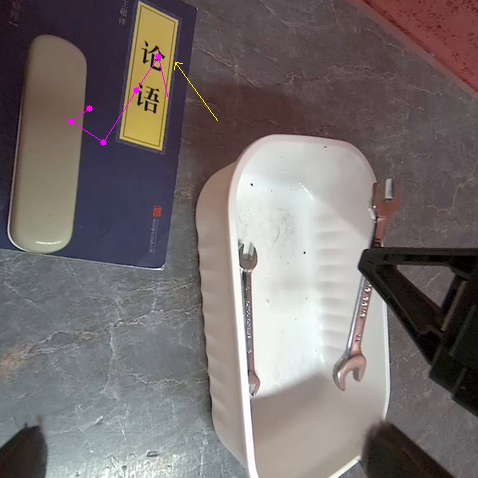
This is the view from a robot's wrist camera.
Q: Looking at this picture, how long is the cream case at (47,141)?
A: 106 mm
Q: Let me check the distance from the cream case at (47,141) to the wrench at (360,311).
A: 247 mm
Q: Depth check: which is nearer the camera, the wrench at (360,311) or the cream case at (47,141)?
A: the cream case
